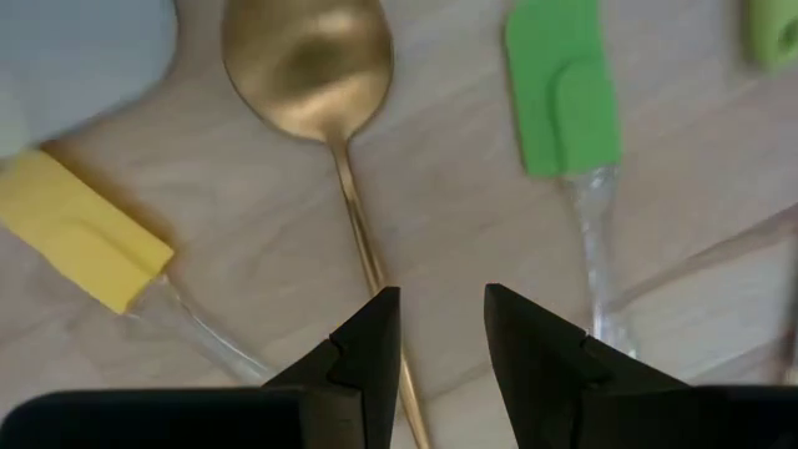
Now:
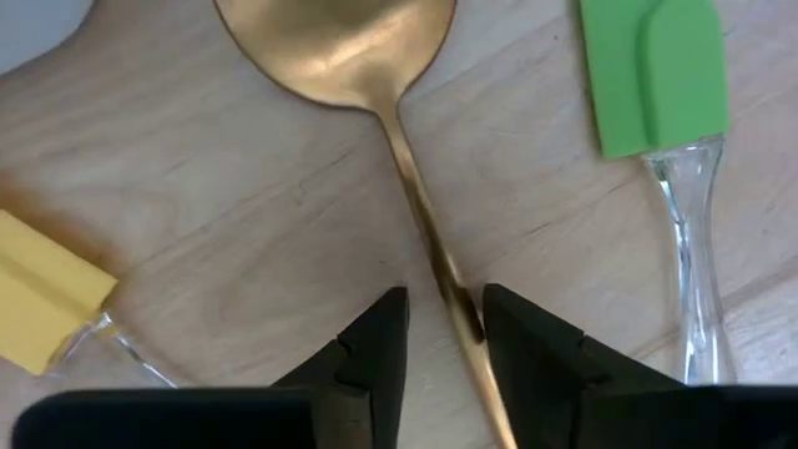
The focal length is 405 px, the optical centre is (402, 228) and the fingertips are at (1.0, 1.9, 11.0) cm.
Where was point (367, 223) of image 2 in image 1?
[335, 226]
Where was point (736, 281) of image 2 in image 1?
[635, 277]
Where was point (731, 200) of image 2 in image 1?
[628, 215]
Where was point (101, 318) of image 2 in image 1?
[163, 278]
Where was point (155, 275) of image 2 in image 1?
[199, 249]
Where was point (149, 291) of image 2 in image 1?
[195, 260]
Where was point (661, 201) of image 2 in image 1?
[575, 212]
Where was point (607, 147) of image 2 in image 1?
[531, 170]
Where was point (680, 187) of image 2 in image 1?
[588, 203]
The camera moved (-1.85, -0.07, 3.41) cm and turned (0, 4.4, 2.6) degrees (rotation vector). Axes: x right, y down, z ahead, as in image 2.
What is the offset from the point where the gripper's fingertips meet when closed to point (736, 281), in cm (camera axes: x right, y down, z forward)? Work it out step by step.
Match in image 1: (635, 277)
Lens distortion: small
Corrected for the turn = (635, 277) rotated by (0, -4.4, -2.6) degrees = (597, 266)
Shift in x = 597 - 736 = -139 px
Pixels from centre = 597 - 402 = 195 px
Depth = (focal length · move right - pixels from centre · move ahead) / shift = (405 · (-1.85) - 195 · 3.41) / (-139) = (-749.25 - 664.95) / (-139) = -1414.2 / (-139) = 10.2 cm
Right of the camera = (x - centre x) · depth / focal length = (736 - 402) · 10.2 / 405 = 8.4 cm
Down from the camera = (y - centre y) · depth / focal length = (281 - 228) · 10.2 / 405 = 1.3 cm
Offset = (right, down, depth) - fingertips = (8.4, 1.3, 10.2) - (1.0, 1.9, 11.0) = (7.4, -0.6, -0.8) cm
If I closed now, would that point be between the fingertips? no
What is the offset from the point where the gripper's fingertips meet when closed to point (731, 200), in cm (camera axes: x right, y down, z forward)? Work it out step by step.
Match in image 1: (628, 215)
Lens distortion: small
Corrected for the turn = (628, 215) rotated by (0, -4.4, -2.6) degrees = (588, 206)
Shift in x = 588 - 731 = -143 px
Pixels from centre = 588 - 402 = 186 px
Depth = (focal length · move right - pixels from centre · move ahead) / shift = (405 · (-1.85) - 186 · 3.41) / (-143) = (-749.25 - 634.26) / (-143) = -1383.51 / (-143) = 9.7 cm
Right of the camera ≈ 8.0 cm
Down from the camera ≈ -0.7 cm
Offset = (right, down, depth) - fingertips = (8.0, -0.7, 9.7) - (1.0, 1.9, 11.0) = (7.0, -2.6, -1.3) cm
If I closed now, would that point be between the fingertips? no
